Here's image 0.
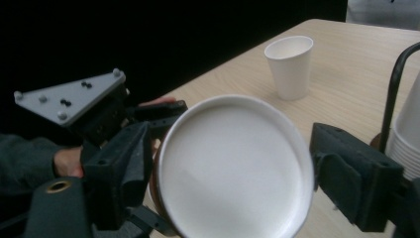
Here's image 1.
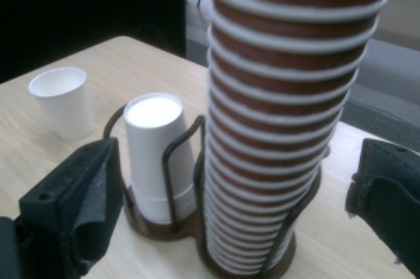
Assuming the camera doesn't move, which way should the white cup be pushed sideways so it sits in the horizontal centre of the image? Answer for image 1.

right

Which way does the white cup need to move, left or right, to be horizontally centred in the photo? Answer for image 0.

left

